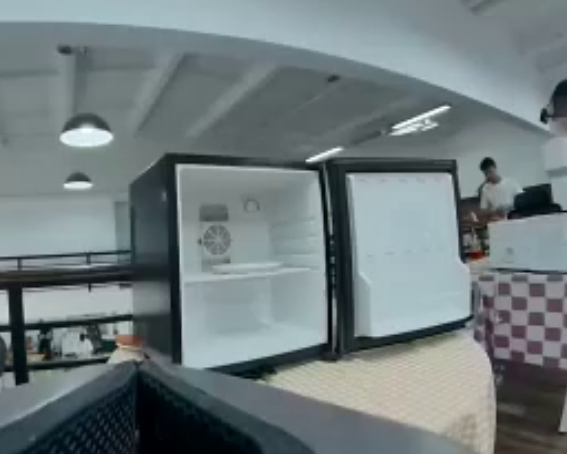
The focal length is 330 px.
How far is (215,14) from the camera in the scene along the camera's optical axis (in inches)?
64.03

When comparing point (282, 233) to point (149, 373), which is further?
point (282, 233)

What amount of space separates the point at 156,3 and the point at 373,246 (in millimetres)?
1534

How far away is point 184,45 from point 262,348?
5.209 feet

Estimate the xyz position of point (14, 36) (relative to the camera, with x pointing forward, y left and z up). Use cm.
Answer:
(106.4, 117.3, 91.9)

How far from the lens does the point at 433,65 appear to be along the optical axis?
9.450 feet

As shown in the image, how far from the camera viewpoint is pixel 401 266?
900 millimetres

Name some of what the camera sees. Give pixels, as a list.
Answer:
- open fridge [246,264]

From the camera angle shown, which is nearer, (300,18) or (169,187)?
(169,187)

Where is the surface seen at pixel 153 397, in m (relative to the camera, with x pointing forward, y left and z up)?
(0.095, 0.037, -0.055)

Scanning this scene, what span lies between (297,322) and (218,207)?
379 millimetres

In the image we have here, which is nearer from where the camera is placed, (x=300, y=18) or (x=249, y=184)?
(x=249, y=184)

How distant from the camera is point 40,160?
11.596 ft

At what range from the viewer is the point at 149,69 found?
11.052ft

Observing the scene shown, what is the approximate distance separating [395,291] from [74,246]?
166.56 inches

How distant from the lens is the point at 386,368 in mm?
779

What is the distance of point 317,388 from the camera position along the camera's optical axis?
2.271 ft

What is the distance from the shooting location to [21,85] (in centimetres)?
261.3
